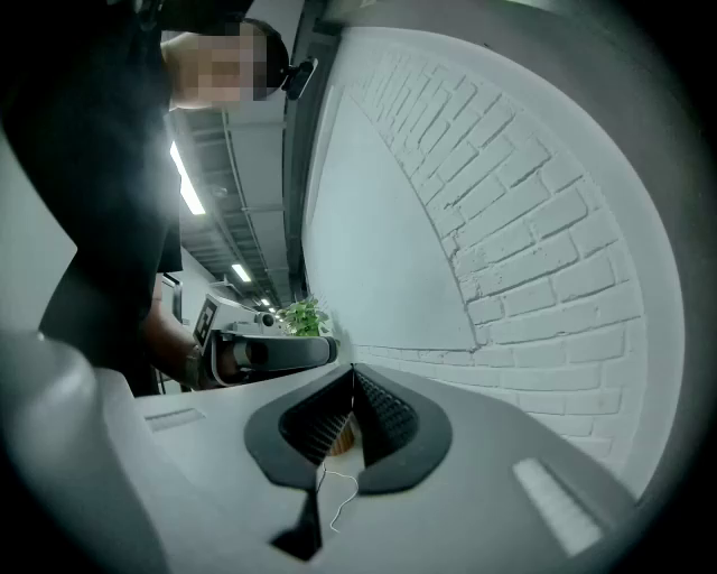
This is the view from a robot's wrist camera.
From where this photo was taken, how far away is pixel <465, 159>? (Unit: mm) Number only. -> 329
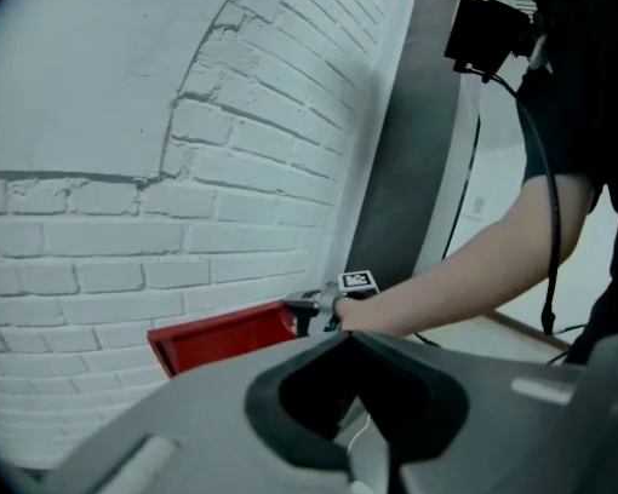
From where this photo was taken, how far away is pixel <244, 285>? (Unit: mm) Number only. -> 392
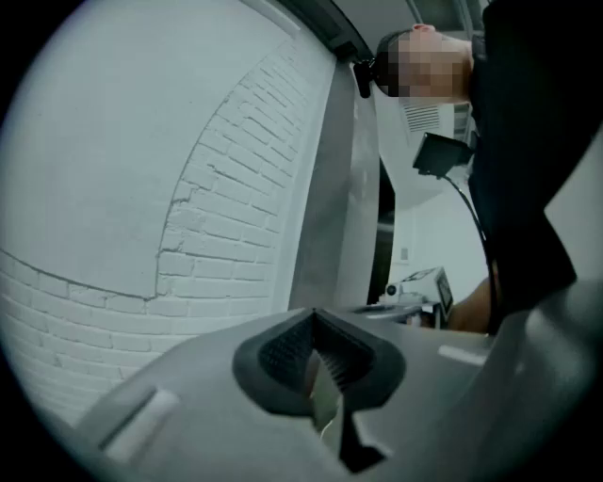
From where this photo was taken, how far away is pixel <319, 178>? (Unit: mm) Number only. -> 593
